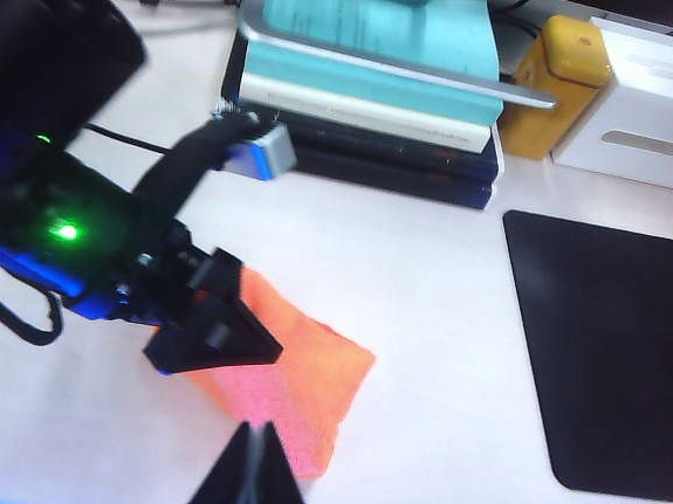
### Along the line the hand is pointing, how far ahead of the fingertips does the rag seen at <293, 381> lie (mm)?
211 mm

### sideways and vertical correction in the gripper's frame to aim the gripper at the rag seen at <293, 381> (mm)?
4 mm left / 224 mm down

